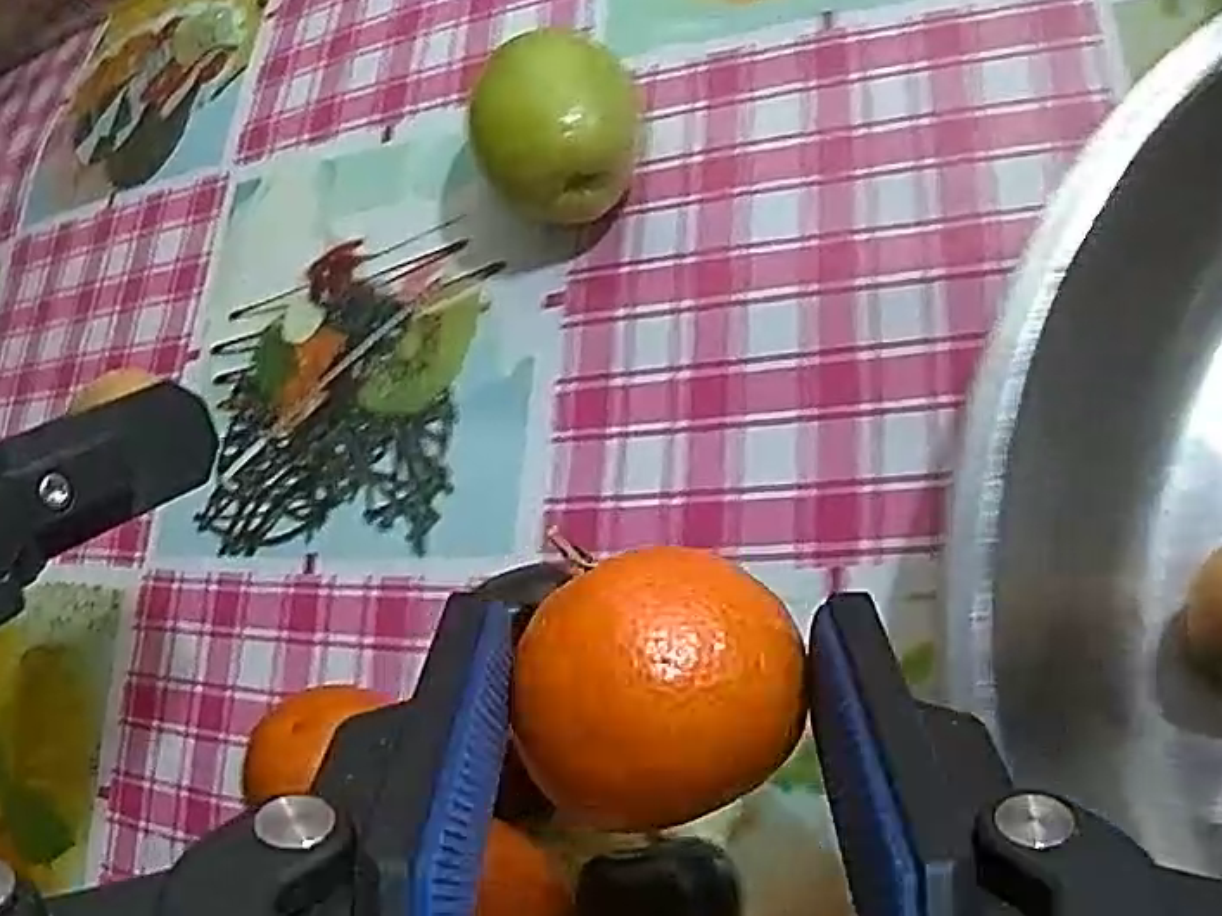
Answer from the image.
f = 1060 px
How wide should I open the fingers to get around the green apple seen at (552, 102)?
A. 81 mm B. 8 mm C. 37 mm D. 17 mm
C. 37 mm
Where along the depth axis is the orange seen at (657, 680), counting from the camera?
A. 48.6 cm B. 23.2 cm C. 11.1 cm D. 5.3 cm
C. 11.1 cm
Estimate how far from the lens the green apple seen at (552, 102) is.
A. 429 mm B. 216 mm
B. 216 mm
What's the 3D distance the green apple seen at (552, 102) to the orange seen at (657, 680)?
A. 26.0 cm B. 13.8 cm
B. 13.8 cm
